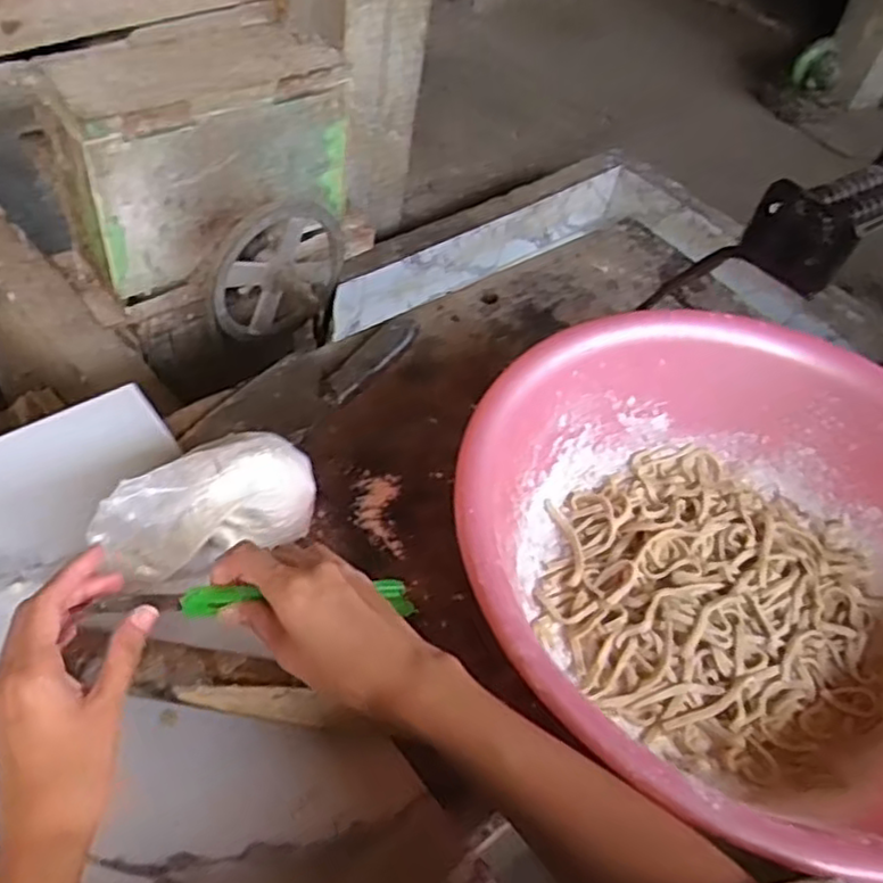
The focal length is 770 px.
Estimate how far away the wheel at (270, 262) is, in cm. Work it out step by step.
Endpoints: (277, 202), (276, 335)
Real size ~ 17.0 cm
Size in the image = sqrt((277 - 276)**2 + (335 - 202)**2) = 133 px
Distance from the camera = focal length * real size / size in the image = 770 * 17.0 / 133 = 98.4 cm
